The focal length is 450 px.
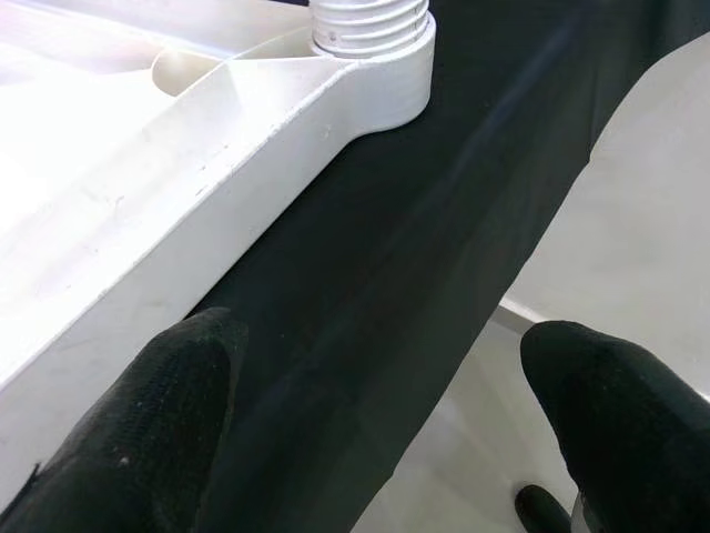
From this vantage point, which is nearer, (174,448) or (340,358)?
(174,448)

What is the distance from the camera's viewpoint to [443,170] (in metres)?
0.21

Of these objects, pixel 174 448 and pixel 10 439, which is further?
pixel 10 439

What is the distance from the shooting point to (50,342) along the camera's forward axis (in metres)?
0.12

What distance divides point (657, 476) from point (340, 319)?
123mm

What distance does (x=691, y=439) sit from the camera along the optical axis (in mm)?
61

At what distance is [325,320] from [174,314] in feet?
0.19

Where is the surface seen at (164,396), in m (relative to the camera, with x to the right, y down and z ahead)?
(-0.029, 0.019, 0.066)

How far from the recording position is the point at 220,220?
170mm

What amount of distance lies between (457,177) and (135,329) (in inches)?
5.95

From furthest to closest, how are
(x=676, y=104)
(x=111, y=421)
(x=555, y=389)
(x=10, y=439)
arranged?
(x=676, y=104) > (x=10, y=439) > (x=555, y=389) > (x=111, y=421)

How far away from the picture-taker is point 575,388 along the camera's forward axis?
0.08 meters

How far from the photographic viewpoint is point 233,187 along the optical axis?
0.17m

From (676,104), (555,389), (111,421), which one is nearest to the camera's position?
(111,421)

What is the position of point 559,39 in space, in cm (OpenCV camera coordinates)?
(11.9, -13.6, 26.9)

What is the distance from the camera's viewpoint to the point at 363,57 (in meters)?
0.19

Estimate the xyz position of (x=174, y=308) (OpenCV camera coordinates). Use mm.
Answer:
(-71, 16, 169)

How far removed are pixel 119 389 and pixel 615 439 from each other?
79mm

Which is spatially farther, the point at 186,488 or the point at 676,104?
the point at 676,104

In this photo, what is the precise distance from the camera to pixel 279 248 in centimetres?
19.3

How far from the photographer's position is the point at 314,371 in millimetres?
166

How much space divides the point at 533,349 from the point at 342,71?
141 millimetres

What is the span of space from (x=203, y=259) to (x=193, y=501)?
4.58 inches
